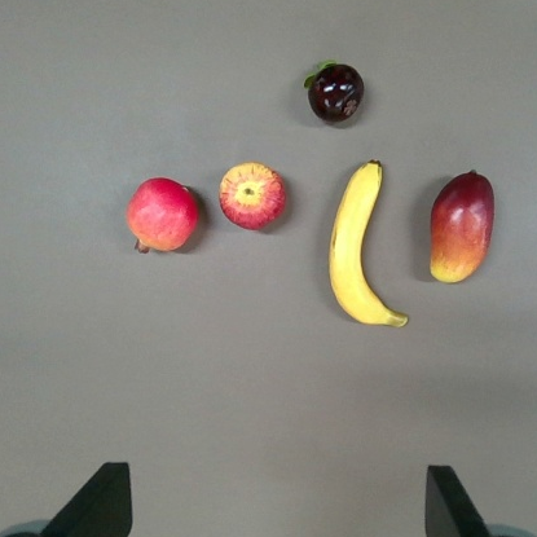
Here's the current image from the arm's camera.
- Does nudging the red-and-yellow streaked apple toward the right edge of the picture mean closing in on the long yellow banana sideways?
- yes
- Which one, the red-and-yellow streaked apple or the long yellow banana, is not the leftmost of the two?
- the long yellow banana
